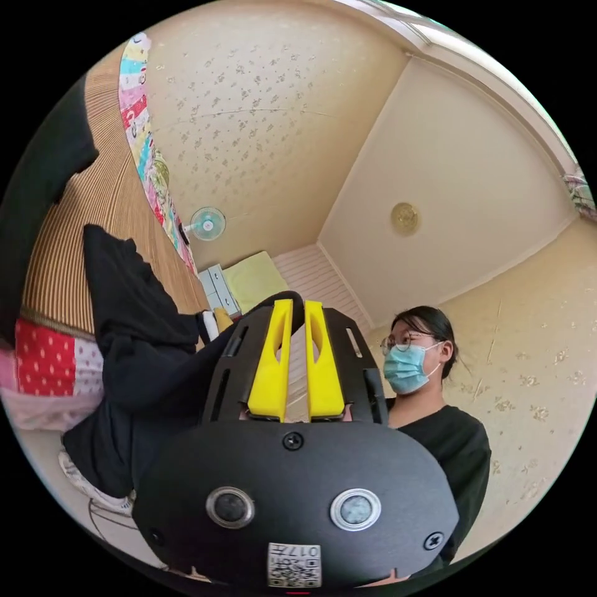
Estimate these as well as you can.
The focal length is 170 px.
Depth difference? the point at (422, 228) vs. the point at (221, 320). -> ~1.17 meters.
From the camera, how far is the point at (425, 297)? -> ~2.79 meters.
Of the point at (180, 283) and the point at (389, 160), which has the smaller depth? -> The point at (180, 283).
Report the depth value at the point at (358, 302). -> ~4.41 meters.
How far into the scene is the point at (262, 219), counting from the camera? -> ~2.94 meters.
